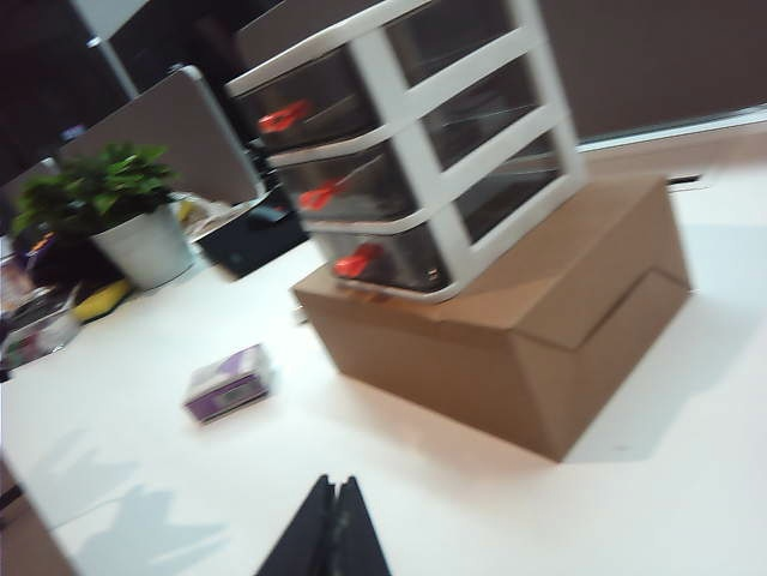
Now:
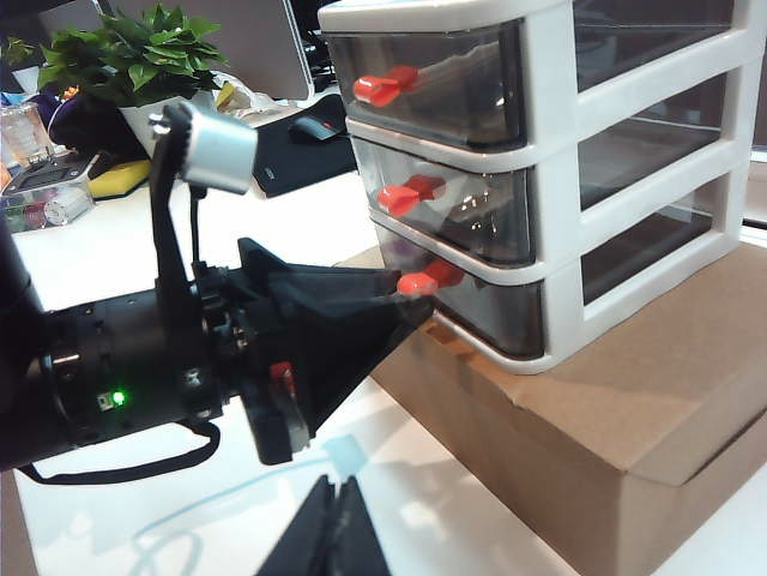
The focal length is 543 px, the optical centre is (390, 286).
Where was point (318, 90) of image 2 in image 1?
[268, 189]
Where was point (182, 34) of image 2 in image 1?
[135, 160]
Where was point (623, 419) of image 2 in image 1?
[508, 302]
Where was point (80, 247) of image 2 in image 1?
[76, 363]
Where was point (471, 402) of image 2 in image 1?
[412, 342]
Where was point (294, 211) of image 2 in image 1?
[262, 281]
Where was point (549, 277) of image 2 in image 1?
[431, 219]
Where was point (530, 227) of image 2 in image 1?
[405, 184]
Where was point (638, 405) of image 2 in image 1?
[518, 291]
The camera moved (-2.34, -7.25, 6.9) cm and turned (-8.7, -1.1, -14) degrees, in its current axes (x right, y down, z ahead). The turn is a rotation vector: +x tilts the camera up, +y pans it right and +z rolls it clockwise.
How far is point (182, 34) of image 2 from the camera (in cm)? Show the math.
Match in image 1: (135, 160)
Lens distortion: small
Without the rotation = (135, 160) rotated by (8.7, 1.1, 14) degrees = (183, 10)
Shift in y = 10 - 34 = -24 px
Pixels from centre = 10 - 286 = -276 px
Depth = (focal length * move down - pixels from centre * move ahead) / shift = (543 * (-7.25) - (-276) * 6.9) / (-24) = (-3936.75 - (-1904.4)) / (-24) = -2032.35 / (-24) = 84.7 cm
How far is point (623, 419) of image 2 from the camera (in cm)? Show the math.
Match in image 1: (508, 302)
Lens distortion: small
Without the rotation = (508, 302) rotated by (8.7, 1.1, 14) degrees = (522, 250)
Shift in y = 250 - 419 = -169 px
Pixels from centre = 250 - 286 = -36 px
Depth = (focal length * move down - pixels from centre * move ahead) / shift = (543 * (-7.25) - (-36) * 6.9) / (-169) = (-3936.75 - (-248.4)) / (-169) = -3688.35 / (-169) = 21.8 cm
